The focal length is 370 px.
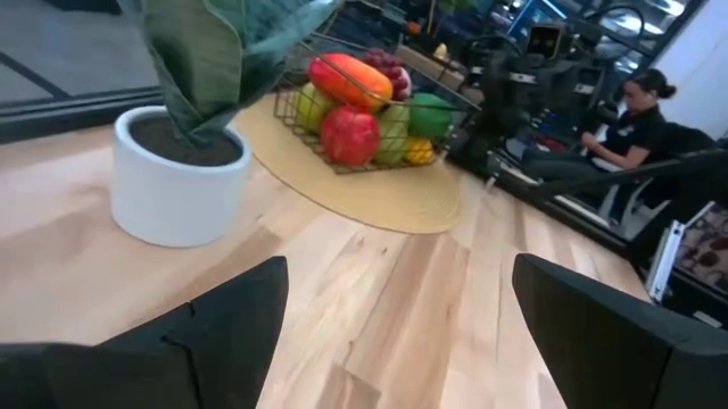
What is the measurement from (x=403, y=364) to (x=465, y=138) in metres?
0.54

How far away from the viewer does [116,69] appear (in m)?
2.42

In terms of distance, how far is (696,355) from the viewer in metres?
0.05

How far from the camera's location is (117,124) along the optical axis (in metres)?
0.26

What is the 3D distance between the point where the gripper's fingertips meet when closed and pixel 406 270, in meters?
0.28

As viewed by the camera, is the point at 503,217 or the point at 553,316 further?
the point at 503,217

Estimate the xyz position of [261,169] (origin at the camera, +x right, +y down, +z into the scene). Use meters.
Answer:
(-0.124, -0.045, 0.430)

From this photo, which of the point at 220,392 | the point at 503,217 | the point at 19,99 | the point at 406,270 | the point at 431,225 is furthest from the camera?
the point at 19,99

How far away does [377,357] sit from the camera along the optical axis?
0.28m

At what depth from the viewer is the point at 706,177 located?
2.044 feet

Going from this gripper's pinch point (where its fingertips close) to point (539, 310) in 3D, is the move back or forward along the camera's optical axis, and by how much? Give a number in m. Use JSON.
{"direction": "back", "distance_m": 0.018}

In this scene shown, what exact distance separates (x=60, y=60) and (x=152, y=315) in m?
2.78

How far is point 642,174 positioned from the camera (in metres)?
0.65

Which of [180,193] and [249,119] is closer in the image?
[180,193]

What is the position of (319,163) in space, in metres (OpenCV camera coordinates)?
(-0.065, -0.061, 0.500)

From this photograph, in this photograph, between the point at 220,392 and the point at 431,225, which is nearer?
the point at 220,392

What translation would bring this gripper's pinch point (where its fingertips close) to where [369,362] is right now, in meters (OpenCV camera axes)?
(-0.009, 0.097, 0.166)

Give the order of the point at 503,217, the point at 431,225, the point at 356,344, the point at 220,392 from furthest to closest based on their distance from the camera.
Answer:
the point at 503,217 > the point at 431,225 > the point at 356,344 > the point at 220,392

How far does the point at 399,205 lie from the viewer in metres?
0.50

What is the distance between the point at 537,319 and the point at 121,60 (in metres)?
3.18

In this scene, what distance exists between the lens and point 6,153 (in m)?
0.29

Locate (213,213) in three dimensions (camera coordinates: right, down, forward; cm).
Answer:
(-12.0, 0.4, 28.7)

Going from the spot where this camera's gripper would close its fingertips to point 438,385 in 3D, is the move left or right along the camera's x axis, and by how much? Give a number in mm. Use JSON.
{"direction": "right", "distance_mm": 45}

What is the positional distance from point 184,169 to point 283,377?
15.4 cm

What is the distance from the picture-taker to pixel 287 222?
371 millimetres

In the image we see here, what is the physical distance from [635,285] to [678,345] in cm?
70.5

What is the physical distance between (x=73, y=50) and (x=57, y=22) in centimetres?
48.5
